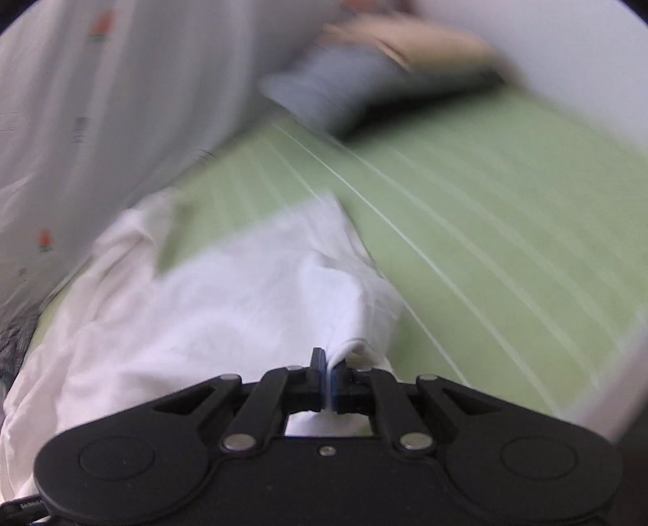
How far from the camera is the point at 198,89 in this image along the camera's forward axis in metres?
0.431

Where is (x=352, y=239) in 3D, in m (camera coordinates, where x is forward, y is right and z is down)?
(0.270, 0.019, -0.040)

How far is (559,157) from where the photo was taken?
0.249 metres

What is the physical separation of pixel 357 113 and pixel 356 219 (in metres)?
0.159

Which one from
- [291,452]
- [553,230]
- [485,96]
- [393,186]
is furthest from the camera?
[485,96]

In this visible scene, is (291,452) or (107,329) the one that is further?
(107,329)

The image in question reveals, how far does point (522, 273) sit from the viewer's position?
0.197m

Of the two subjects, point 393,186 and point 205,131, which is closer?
point 393,186

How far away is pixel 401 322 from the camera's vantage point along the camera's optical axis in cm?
21.2

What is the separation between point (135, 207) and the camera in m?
0.539

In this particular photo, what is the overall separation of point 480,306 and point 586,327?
84 millimetres

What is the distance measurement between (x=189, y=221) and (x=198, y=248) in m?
0.087

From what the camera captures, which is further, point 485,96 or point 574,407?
point 485,96

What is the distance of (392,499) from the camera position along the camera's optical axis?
0.041 metres

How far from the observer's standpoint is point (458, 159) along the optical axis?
294 millimetres

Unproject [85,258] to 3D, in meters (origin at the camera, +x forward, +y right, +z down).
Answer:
(0.529, -0.565, -0.060)

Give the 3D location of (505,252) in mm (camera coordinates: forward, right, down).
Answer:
(213, 138, -26)

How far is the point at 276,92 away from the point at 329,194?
183 mm

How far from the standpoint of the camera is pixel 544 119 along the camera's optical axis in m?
0.294

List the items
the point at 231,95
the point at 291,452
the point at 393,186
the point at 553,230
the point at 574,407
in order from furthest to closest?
the point at 231,95 → the point at 393,186 → the point at 553,230 → the point at 574,407 → the point at 291,452

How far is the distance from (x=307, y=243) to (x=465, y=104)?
340 millimetres

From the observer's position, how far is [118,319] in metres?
0.323

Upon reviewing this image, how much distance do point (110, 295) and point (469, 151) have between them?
1.685 feet
